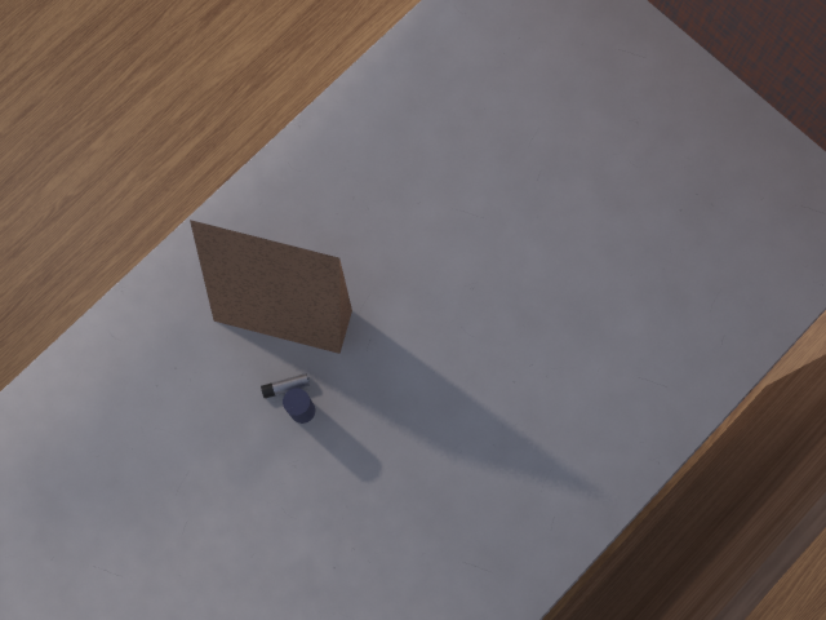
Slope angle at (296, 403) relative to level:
0°
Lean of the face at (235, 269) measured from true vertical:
13°
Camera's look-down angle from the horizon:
77°
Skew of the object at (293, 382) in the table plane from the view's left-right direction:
16°
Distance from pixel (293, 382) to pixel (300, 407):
6.1 centimeters
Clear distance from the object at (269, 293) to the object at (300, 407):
5.5 centimeters
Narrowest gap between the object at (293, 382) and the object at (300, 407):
0.8 centimeters
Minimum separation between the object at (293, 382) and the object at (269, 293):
3.1 centimeters
